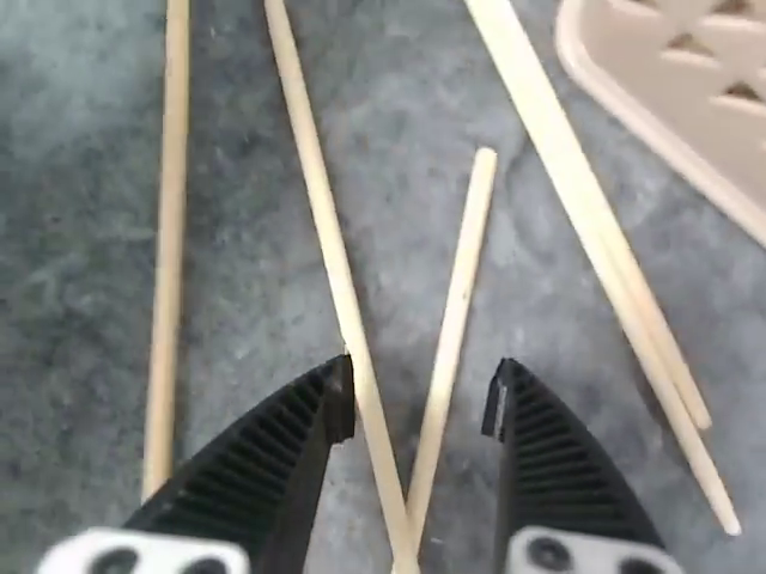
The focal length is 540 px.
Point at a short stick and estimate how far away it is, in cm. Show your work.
Position in the image: (457, 288)
Edges: (411, 541), (488, 149)
Apparent size = √((488 - 411)² + (541 - 149)²) = 399 px
Real size ≈ 10.8 cm
Distance = focal length · real size / apparent size = 540 · 10.8 / 399 = 14.6 cm
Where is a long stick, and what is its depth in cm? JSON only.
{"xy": [314, 203], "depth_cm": 14.6}
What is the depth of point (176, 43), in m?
0.145
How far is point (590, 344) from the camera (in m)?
0.150
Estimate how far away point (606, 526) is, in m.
0.080
